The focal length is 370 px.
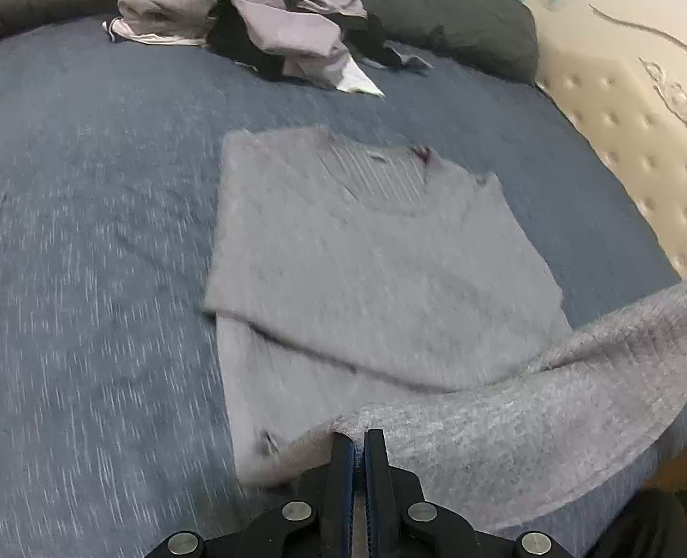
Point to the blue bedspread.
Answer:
[26,302]

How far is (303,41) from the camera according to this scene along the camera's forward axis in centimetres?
46.2

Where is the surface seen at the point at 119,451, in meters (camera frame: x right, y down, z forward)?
(-0.148, 0.105, 0.189)

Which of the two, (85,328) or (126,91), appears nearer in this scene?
(85,328)

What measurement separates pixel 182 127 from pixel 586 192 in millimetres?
866

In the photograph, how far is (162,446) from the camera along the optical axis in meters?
0.203

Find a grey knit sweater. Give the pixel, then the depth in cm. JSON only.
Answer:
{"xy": [373, 266], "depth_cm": 35.1}

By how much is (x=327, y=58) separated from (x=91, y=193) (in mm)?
393

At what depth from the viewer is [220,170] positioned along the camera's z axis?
0.359 meters

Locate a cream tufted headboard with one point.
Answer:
(654, 130)

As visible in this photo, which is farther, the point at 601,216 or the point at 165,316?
the point at 601,216

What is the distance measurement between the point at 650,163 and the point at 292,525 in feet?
4.118

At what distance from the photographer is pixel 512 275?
1.433 ft

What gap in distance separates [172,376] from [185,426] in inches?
1.44

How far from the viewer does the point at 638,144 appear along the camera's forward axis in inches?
32.16

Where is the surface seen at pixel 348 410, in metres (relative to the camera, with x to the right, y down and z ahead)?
(0.003, 0.099, 0.268)

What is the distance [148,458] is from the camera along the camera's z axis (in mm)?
195

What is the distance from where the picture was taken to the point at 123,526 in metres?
0.162

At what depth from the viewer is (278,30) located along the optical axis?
0.444 metres

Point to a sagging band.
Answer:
[565, 393]

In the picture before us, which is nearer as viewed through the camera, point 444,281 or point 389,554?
point 389,554
